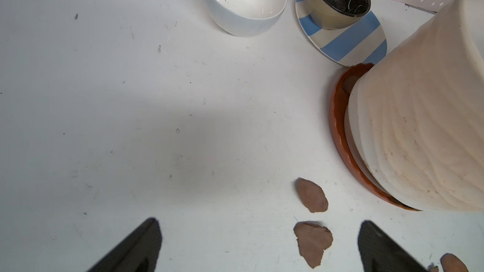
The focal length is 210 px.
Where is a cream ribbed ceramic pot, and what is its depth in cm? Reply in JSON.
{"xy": [448, 122], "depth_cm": 17.6}
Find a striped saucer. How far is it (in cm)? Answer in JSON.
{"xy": [353, 43], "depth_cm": 39.2}
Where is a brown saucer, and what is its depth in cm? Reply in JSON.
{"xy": [339, 129], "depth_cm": 29.1}
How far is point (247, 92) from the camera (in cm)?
28.5
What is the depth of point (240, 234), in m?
0.215
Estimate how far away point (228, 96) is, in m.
0.273
